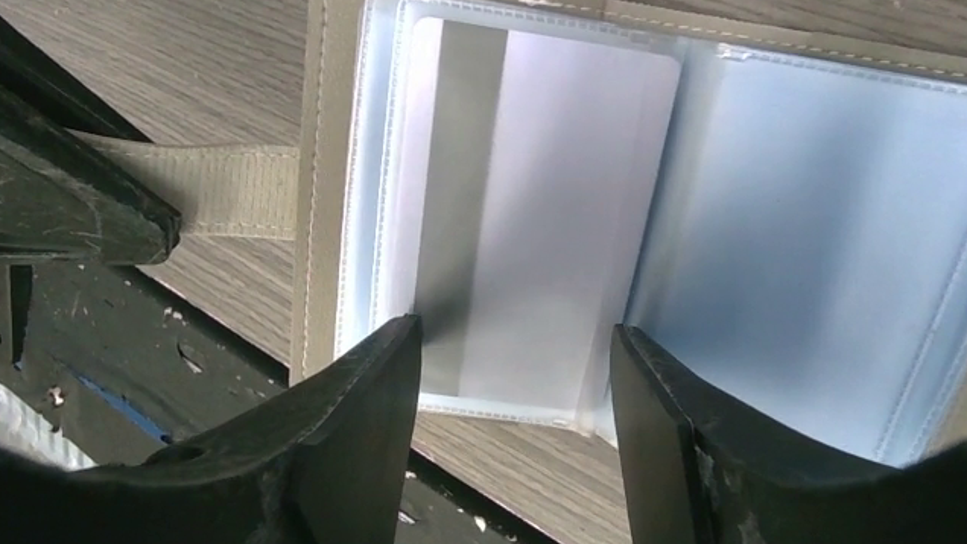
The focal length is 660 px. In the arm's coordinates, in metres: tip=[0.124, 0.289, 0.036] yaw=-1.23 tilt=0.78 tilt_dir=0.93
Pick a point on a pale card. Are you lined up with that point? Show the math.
Pale card: at (558, 218)
Going straight down, the gripper lands at: (508, 339)
Error right in the image ≈ 0.011 m
Error up in the image ≈ 0.029 m
Image right, in the arm's axes = (cos(yaw), sin(yaw)) = (cos(-1.23), sin(-1.23)) = (0.334, -0.942)
Image up, in the arm's axes = (-sin(yaw), cos(yaw)) = (0.942, 0.334)
Move = error right * image right + error up * image up = 0.011 * (0.334, -0.942) + 0.029 * (0.942, 0.334) = (0.031, -0.001) m
Goal = tip + move = (0.124, 0.289) + (0.031, -0.001) = (0.155, 0.288) m
Distance to move = sqrt(0.031^2 + (-0.001)^2) = 0.031 m
Lined up (within 0.02 m)? 0.031 >= 0.02, so no
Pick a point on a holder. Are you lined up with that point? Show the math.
Holder: at (847, 248)
Going straight down, the gripper lands at: (508, 339)
Error right in the image ≈ 0.066 m
Error up in the image ≈ 0.025 m
Image right, in the arm's axes = (cos(yaw), sin(yaw)) = (cos(-1.23), sin(-1.23)) = (0.334, -0.942)
Image up, in the arm's axes = (-sin(yaw), cos(yaw)) = (0.942, 0.334)
Move = error right * image right + error up * image up = 0.066 * (0.334, -0.942) + 0.025 * (0.942, 0.334) = (0.046, -0.054) m
Goal = tip + move = (0.124, 0.289) + (0.046, -0.054) = (0.170, 0.235) m
Distance to move = sqrt(0.046^2 + (-0.054)^2) = 0.071 m
Lined up (within 0.02 m)? 0.071 >= 0.02, so no
